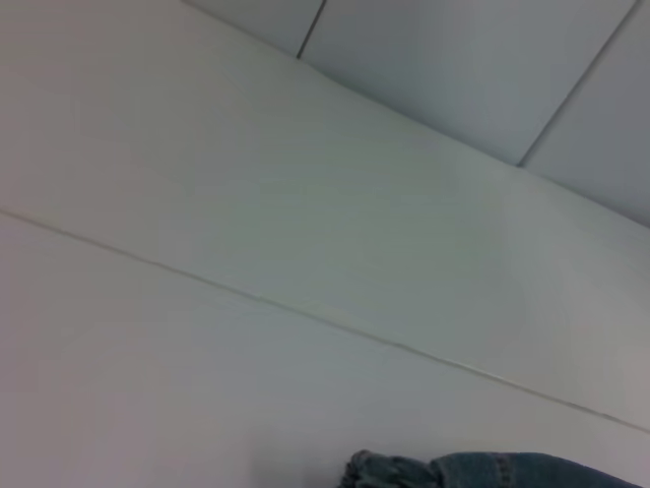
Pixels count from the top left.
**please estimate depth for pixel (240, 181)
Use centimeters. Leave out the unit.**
46.9

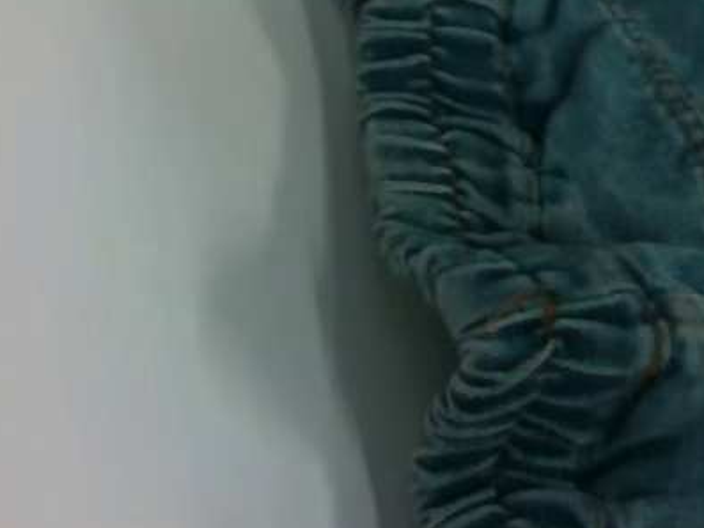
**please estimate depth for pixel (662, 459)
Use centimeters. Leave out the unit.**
25.5

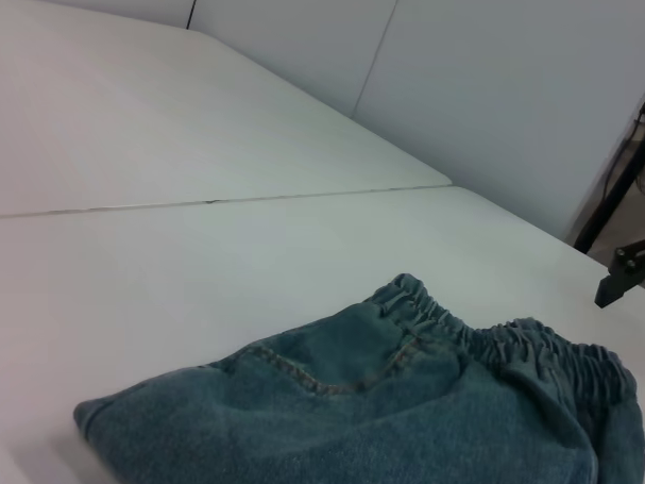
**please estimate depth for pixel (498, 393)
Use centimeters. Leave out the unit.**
38.8

